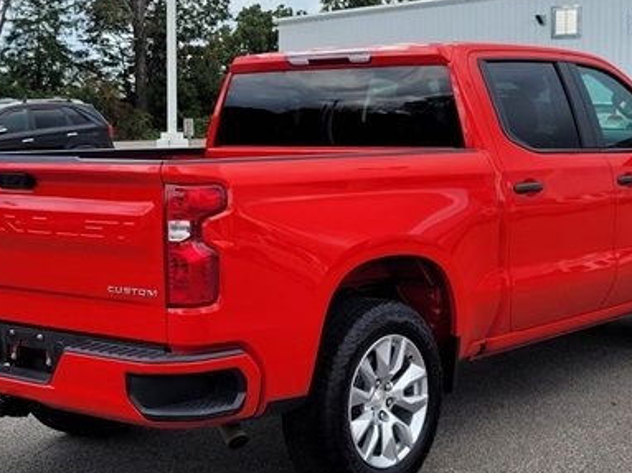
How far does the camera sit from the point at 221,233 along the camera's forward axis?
12.1 ft

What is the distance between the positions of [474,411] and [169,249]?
2.44 metres

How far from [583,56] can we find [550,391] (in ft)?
6.06

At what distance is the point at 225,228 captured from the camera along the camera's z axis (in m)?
3.71

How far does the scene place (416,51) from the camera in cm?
519

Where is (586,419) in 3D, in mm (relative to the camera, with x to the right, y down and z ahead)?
(1331, 900, 5366)

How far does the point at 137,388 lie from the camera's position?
3.71m

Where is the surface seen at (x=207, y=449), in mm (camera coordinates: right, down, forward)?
(-504, 984, 5061)

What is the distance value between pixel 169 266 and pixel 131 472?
1.47m

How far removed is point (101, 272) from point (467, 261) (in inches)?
66.5

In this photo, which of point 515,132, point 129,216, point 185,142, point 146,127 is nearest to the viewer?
point 129,216

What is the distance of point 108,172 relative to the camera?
3765mm

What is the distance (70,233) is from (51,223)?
100 millimetres

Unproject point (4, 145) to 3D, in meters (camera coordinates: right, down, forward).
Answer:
(-5.28, -1.54, 18.31)

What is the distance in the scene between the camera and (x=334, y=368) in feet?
13.5

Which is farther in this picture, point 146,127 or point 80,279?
point 146,127

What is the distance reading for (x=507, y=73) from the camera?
5.38 meters

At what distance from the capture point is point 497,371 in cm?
638

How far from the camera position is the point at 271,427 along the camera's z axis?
5.36 meters

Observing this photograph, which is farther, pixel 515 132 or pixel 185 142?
pixel 185 142

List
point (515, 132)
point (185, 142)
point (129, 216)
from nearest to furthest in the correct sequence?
point (129, 216)
point (515, 132)
point (185, 142)

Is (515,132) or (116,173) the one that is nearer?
(116,173)

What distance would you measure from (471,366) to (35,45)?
46.9m
